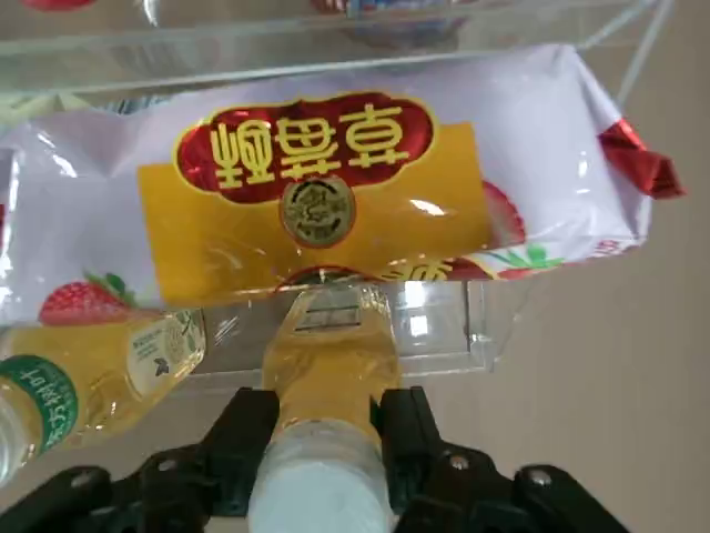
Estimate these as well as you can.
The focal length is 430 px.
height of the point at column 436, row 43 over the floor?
Its height is 0.158 metres.

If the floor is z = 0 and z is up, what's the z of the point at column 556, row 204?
It's 0.175 metres up.

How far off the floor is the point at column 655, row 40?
It's 0.000 metres up.

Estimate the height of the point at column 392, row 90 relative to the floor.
Its height is 0.169 metres.

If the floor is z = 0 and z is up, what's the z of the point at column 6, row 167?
Its height is 0.172 metres.

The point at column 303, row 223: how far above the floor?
Its height is 0.175 metres.

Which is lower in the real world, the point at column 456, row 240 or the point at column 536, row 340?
The point at column 536, row 340 is lower.

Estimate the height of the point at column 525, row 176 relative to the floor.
Its height is 0.174 metres.

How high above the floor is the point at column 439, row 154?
It's 0.174 metres up.

